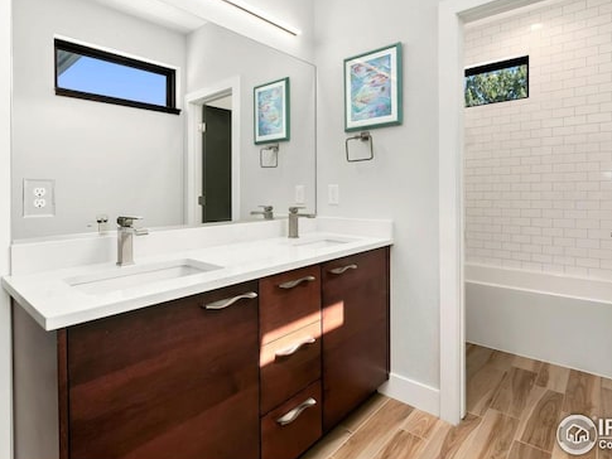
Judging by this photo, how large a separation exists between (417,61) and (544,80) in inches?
66.0

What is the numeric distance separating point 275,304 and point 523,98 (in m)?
2.82

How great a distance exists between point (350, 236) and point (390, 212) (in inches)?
11.5

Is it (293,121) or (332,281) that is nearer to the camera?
(332,281)

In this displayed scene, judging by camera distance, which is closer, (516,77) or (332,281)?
(332,281)

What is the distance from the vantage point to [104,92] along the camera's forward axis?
4.76 ft

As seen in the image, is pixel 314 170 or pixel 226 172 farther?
pixel 314 170

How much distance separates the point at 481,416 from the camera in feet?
6.16

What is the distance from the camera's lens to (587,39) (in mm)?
2617

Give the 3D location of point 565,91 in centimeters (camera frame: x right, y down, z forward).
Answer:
(202, -108, 272)

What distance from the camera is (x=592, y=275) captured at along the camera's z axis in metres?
2.68

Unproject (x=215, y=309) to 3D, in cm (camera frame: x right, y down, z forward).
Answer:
(-28, 25, 114)

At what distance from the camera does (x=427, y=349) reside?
6.38 feet

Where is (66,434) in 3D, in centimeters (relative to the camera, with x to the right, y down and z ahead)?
(-56, 48, 88)

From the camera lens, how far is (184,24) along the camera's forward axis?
165 cm

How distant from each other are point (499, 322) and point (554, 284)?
59cm

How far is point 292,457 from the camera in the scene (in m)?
1.46

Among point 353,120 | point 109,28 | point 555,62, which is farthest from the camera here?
point 555,62

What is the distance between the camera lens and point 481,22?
3.01 meters

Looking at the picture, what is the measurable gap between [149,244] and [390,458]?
4.56 ft

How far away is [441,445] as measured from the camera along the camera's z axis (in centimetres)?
167

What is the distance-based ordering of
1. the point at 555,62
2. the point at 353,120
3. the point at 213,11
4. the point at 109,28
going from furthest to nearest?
the point at 555,62
the point at 353,120
the point at 213,11
the point at 109,28

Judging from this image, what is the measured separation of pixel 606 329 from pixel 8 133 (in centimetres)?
322
